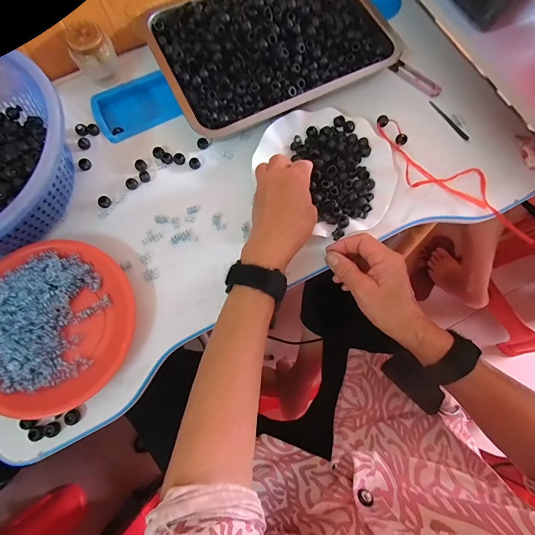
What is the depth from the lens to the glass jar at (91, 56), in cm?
47.9
